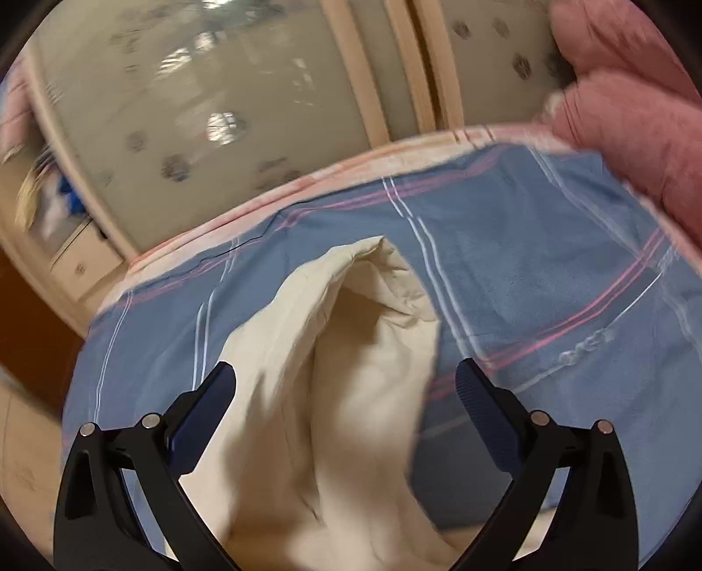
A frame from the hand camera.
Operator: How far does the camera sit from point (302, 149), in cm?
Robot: 58 cm.
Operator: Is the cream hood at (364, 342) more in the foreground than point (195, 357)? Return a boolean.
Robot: True
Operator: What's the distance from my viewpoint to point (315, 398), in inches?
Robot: 7 in.
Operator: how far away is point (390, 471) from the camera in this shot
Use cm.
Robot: 15 cm.
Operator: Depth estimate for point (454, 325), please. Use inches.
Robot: 10 in.
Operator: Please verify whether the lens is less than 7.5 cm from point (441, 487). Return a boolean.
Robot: False
